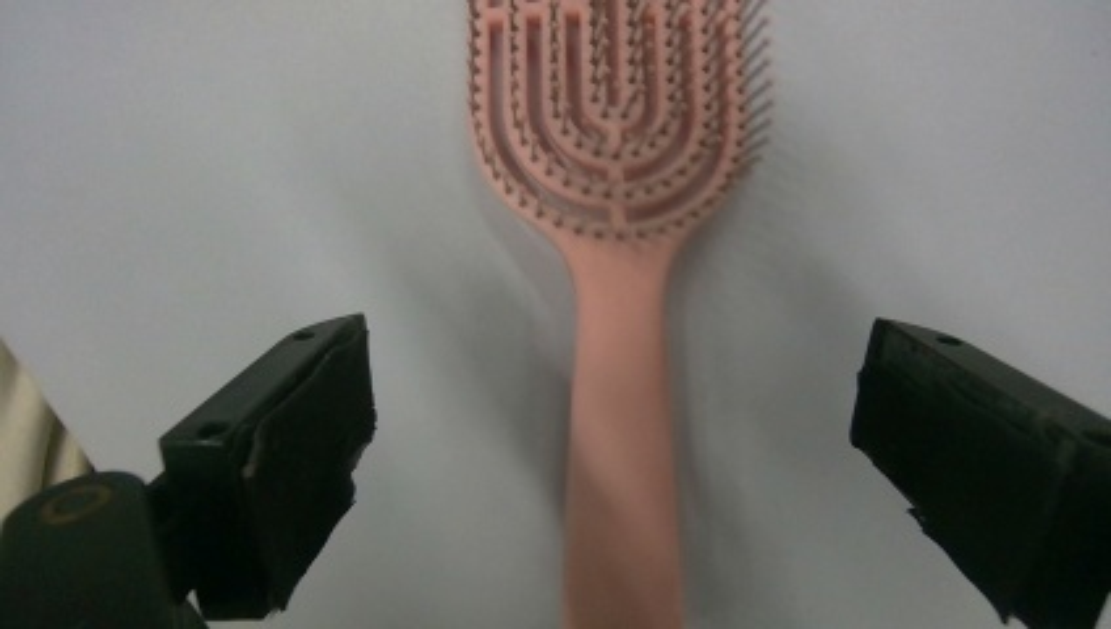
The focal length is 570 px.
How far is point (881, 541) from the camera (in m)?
0.152
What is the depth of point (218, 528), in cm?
6.2
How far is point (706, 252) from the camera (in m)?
0.150
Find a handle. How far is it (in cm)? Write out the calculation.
Location: (622, 559)
Endpoints: (569, 437), (672, 437)
Apparent size = 672 - 569 = 103 px
Actual size ~ 2.3 cm
Distance from the camera = focal length * actual size / apparent size = 570 * 2.3 / 103 = 12.7 cm
